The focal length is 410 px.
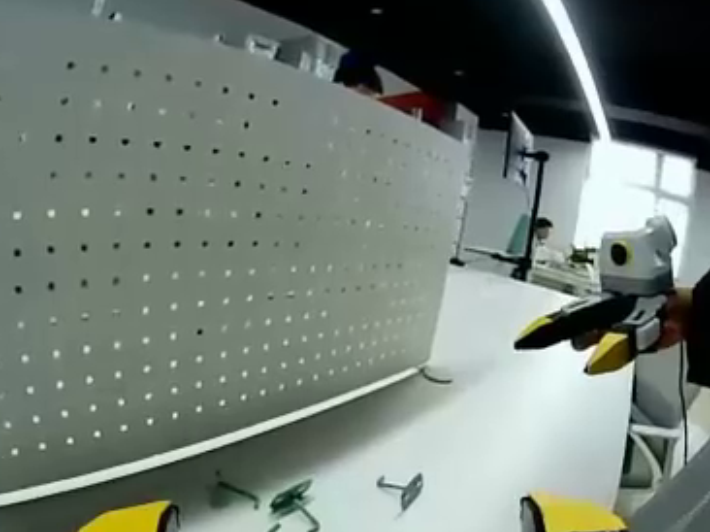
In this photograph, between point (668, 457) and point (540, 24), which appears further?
point (540, 24)

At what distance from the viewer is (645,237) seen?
1.065 ft

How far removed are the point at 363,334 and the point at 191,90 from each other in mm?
353

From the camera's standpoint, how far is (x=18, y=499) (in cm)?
21.0

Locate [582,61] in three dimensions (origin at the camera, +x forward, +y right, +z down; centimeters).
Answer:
(275.3, 189.1, -177.1)

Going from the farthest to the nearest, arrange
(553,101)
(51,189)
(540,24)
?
(553,101), (540,24), (51,189)

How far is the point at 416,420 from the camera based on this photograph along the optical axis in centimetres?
48.8

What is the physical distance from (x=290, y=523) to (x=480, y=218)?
17.646 feet

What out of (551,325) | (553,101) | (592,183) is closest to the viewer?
(551,325)

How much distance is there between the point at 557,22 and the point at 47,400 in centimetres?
322.5

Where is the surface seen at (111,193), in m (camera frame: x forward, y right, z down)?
(0.253, -0.172, -0.056)

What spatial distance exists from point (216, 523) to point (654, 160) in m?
5.746

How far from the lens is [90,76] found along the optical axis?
0.218 meters

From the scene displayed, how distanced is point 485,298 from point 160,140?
127.2 centimetres

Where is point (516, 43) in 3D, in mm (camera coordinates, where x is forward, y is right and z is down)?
(3176, 1473, -2079)

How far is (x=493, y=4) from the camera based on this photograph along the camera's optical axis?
2621mm

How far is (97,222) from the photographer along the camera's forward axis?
25.0 cm

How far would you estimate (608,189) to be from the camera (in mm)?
4502

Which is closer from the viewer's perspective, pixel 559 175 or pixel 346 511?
pixel 346 511

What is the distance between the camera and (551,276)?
312.2cm

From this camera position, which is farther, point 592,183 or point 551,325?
point 592,183

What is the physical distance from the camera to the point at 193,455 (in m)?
0.345

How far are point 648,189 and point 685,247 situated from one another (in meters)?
0.863
